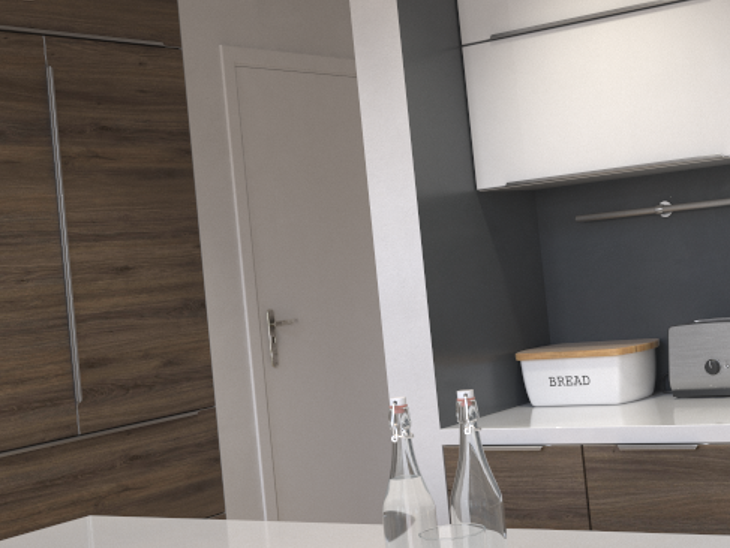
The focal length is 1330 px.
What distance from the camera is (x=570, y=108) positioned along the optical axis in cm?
340

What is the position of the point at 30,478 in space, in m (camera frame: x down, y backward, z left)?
(0.60, -4.05, 0.98)

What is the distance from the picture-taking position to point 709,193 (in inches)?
139

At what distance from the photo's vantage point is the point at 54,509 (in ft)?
13.5

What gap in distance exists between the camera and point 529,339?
3.76 meters

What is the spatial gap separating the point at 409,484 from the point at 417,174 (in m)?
1.85

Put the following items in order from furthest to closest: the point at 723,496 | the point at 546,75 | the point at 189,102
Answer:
the point at 189,102
the point at 546,75
the point at 723,496

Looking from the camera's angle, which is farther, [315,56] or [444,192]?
[315,56]

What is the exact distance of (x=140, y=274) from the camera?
14.6ft

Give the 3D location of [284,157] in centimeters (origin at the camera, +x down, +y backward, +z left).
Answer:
(-44, -505, 30)

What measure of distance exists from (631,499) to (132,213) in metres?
2.07

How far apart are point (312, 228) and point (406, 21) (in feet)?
6.04

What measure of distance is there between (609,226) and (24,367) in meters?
1.78

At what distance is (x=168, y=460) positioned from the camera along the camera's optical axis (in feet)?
14.7

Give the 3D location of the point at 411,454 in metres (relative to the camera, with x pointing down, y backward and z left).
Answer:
(0.22, -1.62, -0.06)

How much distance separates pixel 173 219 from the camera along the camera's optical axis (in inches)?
180

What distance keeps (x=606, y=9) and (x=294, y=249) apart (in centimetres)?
203

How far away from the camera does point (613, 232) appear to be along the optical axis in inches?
146

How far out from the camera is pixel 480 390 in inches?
139

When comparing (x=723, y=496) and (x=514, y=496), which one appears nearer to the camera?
(x=723, y=496)

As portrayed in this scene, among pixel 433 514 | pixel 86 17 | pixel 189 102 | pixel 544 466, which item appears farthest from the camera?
pixel 189 102

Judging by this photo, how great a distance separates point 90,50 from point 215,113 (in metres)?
0.58
